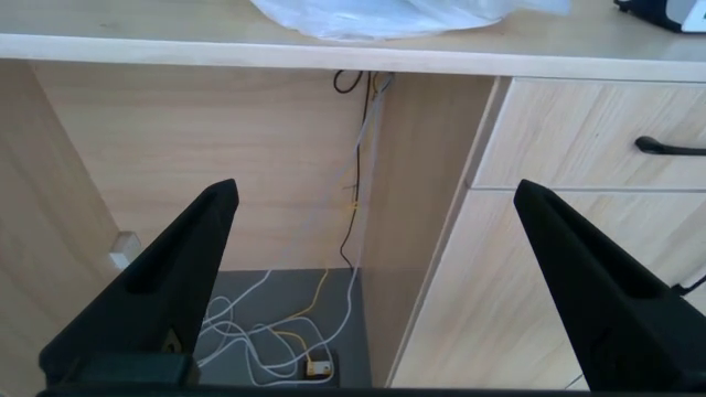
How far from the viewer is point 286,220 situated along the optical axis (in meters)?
1.133

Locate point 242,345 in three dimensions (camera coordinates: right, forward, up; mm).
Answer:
(-328, 1109, -421)

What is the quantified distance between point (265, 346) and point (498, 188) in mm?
937

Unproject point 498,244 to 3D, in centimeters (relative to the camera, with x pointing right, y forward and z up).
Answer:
(18.9, 47.1, -4.9)

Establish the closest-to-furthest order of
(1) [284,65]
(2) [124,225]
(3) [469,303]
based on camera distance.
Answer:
1. (1) [284,65]
2. (3) [469,303]
3. (2) [124,225]

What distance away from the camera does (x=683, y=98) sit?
0.336 m

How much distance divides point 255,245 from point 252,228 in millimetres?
79

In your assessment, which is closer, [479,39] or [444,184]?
[479,39]

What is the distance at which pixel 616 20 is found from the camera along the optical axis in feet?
1.293

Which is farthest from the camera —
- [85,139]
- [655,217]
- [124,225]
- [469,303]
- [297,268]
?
[297,268]

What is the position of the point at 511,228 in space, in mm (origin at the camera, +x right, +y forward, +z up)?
(197, 451, -28)

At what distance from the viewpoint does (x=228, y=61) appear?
0.953 feet

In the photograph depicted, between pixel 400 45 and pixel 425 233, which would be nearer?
pixel 400 45

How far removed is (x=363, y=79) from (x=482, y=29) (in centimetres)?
52.2

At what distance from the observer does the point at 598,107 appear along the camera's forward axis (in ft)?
1.099

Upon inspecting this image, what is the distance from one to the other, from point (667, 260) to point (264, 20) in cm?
61.9

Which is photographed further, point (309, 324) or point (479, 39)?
point (309, 324)

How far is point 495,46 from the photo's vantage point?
310 millimetres

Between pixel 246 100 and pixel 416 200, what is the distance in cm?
49.7

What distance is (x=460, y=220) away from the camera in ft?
1.436

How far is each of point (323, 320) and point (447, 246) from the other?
79.5 centimetres

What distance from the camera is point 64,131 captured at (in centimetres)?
87.4

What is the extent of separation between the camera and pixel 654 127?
1.167 feet
